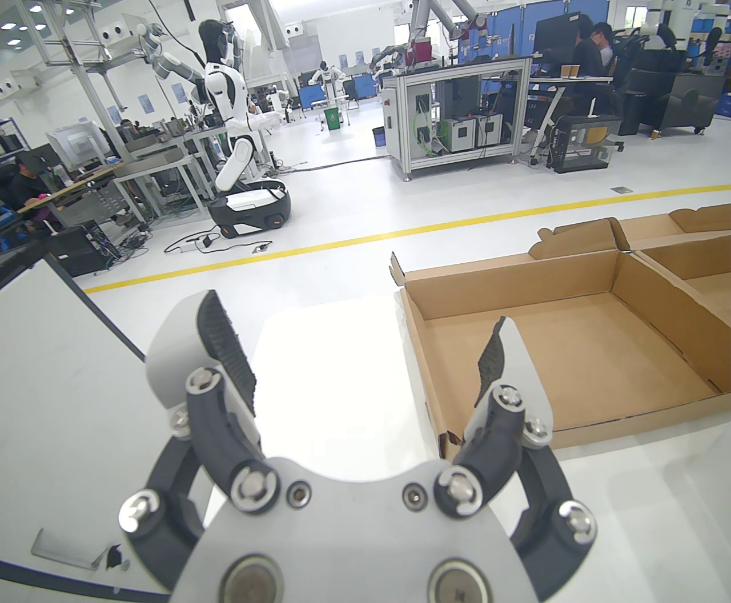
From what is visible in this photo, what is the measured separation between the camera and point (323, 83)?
5578 mm

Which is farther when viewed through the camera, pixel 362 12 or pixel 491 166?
pixel 362 12

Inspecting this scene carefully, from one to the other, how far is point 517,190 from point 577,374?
249.0 centimetres

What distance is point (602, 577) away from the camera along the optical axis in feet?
0.579

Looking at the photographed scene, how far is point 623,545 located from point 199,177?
3.894 m

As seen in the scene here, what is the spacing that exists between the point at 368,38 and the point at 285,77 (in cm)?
187.4

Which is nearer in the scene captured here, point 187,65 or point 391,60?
point 187,65

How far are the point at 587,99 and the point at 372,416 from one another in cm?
353.2

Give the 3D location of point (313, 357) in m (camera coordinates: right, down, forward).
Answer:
(-0.063, 0.077, 0.402)

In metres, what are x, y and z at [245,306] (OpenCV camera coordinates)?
(-0.686, 0.008, 1.690)

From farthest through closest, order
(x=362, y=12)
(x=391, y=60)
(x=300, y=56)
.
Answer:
(x=300, y=56), (x=362, y=12), (x=391, y=60)

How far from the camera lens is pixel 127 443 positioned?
0.459 metres

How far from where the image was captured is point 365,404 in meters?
0.335

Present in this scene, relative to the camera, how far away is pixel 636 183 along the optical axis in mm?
2051

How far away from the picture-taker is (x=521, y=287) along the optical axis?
0.393 metres

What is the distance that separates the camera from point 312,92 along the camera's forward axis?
588.6 centimetres

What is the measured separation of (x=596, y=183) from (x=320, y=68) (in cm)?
567.9

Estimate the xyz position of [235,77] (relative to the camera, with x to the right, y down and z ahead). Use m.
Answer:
(-0.892, -1.675, 1.908)

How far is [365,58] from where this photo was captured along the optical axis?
483.5cm

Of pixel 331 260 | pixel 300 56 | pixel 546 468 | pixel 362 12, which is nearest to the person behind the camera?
pixel 546 468

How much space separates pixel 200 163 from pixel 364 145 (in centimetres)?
234.4

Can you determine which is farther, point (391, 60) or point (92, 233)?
point (391, 60)

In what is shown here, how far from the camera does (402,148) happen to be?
8.850ft
